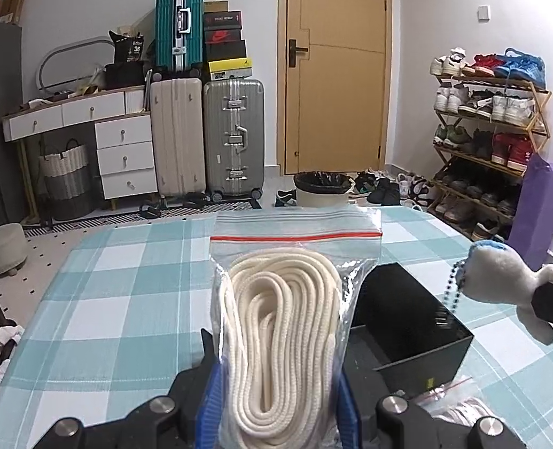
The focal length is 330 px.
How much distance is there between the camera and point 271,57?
2.147 metres

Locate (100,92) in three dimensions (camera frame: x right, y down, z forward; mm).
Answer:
(-993, -779, 1573)

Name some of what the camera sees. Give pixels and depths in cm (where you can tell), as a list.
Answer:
- counter [111, 309]: 33.9 cm
- bagged rope [282, 341]

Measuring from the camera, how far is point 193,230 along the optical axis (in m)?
0.548

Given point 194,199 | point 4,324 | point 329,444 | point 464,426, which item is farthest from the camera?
point 194,199

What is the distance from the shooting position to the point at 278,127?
2.382 m

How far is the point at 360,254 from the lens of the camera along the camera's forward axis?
4.89 inches

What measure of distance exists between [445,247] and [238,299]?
0.488m

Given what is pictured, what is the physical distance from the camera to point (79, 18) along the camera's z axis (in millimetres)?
1625

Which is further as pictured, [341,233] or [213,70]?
[213,70]

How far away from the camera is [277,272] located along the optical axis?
0.391ft

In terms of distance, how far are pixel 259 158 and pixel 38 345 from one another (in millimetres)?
1752

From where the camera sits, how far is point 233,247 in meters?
0.136

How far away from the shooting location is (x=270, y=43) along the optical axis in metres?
2.097

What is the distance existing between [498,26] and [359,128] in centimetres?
142.2

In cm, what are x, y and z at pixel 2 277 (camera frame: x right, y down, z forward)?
(-131.8, 21.4, 115.5)

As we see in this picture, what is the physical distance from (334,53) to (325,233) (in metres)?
2.503

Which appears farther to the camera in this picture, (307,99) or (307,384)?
(307,99)
